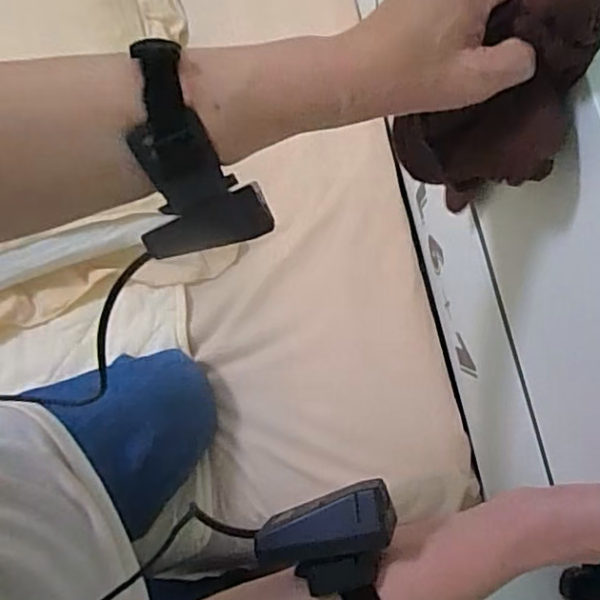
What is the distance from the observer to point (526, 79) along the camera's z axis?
1.032ft

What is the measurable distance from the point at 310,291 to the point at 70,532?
416mm

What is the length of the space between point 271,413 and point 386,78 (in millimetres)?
571

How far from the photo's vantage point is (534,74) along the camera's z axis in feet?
1.03

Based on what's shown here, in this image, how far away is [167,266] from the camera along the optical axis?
910mm

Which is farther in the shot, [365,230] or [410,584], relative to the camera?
[365,230]

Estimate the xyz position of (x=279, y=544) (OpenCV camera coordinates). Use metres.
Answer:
(-0.008, 0.123, 0.294)

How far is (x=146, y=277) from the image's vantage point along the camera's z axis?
35.92 inches

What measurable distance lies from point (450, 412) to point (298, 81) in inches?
20.58

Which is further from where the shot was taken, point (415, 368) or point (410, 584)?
point (415, 368)

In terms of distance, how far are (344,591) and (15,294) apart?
0.80m

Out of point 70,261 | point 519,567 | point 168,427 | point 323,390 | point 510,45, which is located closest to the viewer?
point 519,567

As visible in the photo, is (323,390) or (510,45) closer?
(510,45)

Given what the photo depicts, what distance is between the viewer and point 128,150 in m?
0.32

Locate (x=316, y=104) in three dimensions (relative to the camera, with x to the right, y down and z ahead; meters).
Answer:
(0.013, -0.097, 0.320)

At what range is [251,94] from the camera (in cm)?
31.7

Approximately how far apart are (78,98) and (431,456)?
0.55 metres

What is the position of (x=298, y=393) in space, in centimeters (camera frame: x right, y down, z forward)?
(0.5, 13.0, 80.7)

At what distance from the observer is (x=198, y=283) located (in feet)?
2.96

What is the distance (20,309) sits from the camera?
955mm

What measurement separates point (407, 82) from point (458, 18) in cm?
3.8

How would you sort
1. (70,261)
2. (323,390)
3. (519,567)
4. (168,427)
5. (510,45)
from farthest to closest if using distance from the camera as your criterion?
(70,261)
(323,390)
(168,427)
(510,45)
(519,567)

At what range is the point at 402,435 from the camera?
0.74 m
